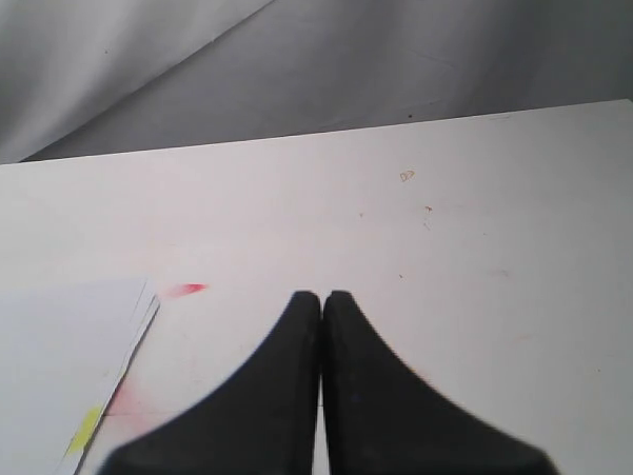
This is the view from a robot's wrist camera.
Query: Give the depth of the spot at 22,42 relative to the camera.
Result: About 33.8 in.
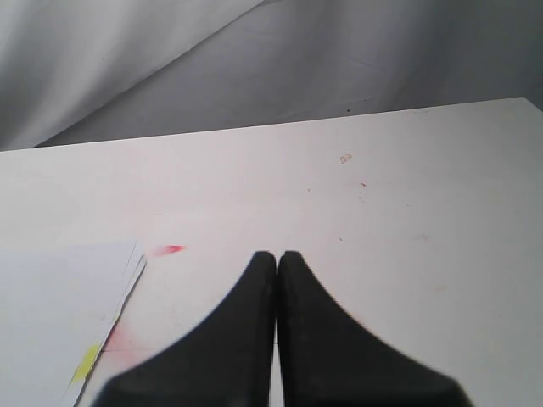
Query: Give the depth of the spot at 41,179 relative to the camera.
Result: About 23.8 in.
